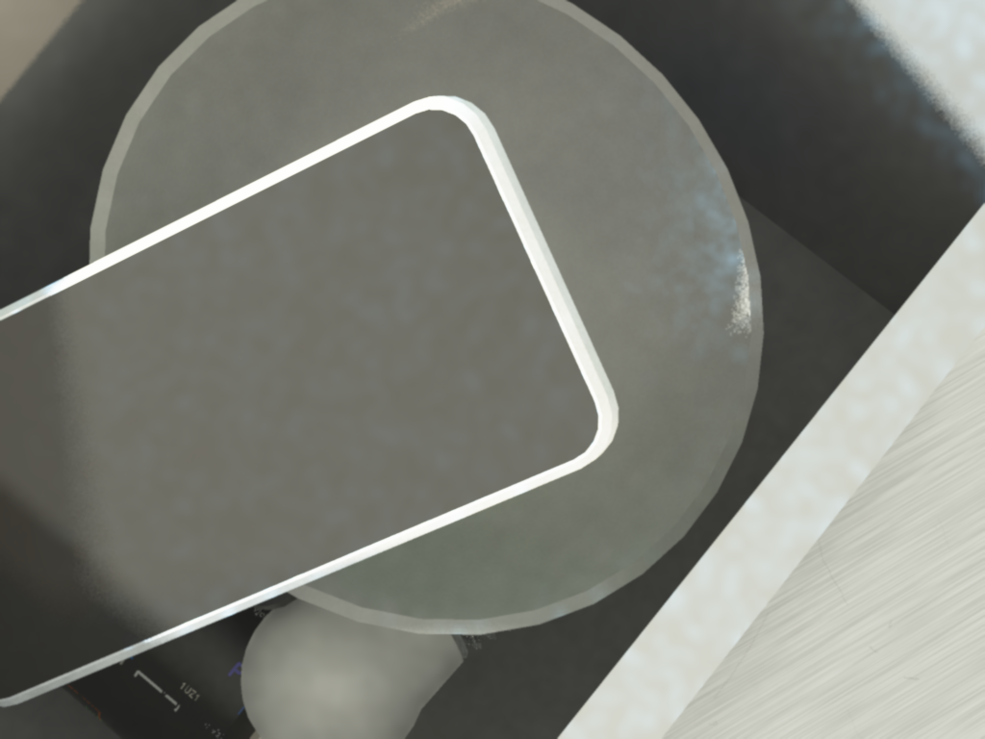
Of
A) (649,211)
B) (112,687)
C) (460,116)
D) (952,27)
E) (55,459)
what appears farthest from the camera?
(112,687)

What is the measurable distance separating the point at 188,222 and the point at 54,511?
0.07m

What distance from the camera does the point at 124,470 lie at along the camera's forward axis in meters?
0.39

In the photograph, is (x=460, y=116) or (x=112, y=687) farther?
(x=112, y=687)

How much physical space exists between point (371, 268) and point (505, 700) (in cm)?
22.3

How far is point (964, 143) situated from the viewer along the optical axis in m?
0.47

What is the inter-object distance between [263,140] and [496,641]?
178 mm

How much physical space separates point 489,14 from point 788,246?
171 mm

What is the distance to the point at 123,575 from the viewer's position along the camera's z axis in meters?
0.40

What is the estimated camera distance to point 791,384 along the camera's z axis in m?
0.59

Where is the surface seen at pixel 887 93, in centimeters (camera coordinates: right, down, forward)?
(9.3, -6.5, 48.0)

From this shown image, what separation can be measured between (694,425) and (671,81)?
0.15 meters

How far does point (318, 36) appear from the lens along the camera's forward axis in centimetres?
44.7

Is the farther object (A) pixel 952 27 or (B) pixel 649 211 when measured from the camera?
(B) pixel 649 211

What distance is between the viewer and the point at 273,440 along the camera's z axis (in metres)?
0.38

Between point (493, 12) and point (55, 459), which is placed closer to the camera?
point (55, 459)

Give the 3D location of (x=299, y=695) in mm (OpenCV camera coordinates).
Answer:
(-43, 73, 459)

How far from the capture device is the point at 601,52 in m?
0.46

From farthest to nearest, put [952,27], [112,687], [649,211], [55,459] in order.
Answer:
[112,687]
[649,211]
[952,27]
[55,459]

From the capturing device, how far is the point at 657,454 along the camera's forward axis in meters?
0.45

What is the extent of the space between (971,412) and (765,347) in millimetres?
62

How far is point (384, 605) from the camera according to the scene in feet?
1.35

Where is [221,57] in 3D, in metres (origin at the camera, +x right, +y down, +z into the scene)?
(-0.058, -0.066, 0.433)
